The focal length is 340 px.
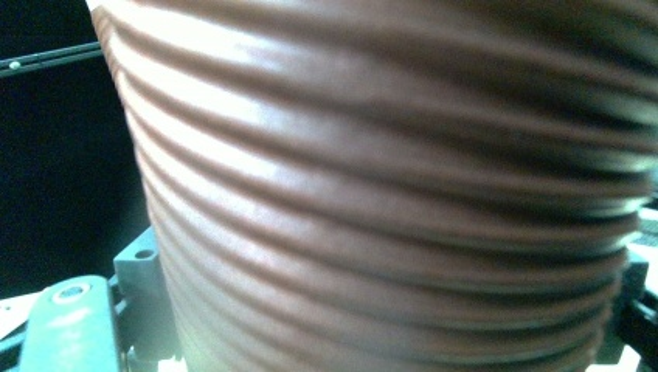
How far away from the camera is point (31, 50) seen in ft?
3.362

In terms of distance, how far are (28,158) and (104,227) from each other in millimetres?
323

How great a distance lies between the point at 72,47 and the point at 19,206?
0.540 meters

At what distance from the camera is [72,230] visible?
3.850 ft

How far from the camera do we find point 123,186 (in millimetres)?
1265

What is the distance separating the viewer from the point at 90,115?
3.796 feet

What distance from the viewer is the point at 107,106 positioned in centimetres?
118.6

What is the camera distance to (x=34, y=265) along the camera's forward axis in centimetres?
111.2

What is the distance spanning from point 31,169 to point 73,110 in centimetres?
22.7

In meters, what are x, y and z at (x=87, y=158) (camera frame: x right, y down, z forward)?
(-0.843, -0.094, 1.172)

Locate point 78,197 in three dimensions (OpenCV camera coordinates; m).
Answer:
(-0.875, 0.042, 1.172)

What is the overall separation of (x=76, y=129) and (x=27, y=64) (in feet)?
0.727

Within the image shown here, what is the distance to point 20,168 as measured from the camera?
1049 mm

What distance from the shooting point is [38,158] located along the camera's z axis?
1.077m

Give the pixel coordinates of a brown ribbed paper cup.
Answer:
(388, 192)
